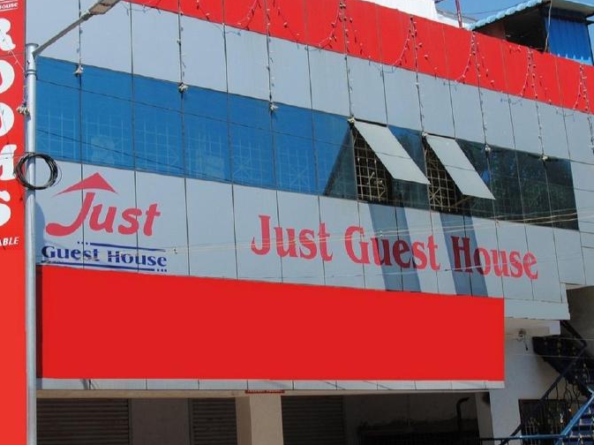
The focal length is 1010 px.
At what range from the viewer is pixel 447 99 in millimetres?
21903

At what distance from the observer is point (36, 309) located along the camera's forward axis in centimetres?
1452

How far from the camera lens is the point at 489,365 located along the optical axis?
2066 cm

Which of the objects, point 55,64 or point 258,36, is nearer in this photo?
point 55,64

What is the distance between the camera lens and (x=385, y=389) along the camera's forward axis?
61.5 feet

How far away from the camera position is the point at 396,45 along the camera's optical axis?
21.2 m

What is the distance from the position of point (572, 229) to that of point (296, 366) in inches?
359

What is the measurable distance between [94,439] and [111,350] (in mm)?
6736

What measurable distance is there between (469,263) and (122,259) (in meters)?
8.08

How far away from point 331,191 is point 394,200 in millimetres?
1612

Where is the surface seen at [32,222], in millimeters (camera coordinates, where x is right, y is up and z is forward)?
(-3538, -7, 13477)

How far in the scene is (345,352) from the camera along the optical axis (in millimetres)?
18311

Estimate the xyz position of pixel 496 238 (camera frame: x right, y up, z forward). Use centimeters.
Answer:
(425, -35, 2179)

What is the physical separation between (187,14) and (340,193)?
446cm

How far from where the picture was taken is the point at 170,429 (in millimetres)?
22624

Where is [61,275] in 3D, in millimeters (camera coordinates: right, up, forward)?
(-3447, -781, 14784)

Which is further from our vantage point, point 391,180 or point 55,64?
point 391,180

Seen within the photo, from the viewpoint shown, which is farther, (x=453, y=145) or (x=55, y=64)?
(x=453, y=145)

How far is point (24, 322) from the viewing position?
14.4m

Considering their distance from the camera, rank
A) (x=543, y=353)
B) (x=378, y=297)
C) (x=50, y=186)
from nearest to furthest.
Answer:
(x=50, y=186), (x=378, y=297), (x=543, y=353)

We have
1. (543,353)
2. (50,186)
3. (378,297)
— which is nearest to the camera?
(50,186)

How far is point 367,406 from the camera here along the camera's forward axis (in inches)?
1030

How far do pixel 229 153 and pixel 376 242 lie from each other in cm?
358
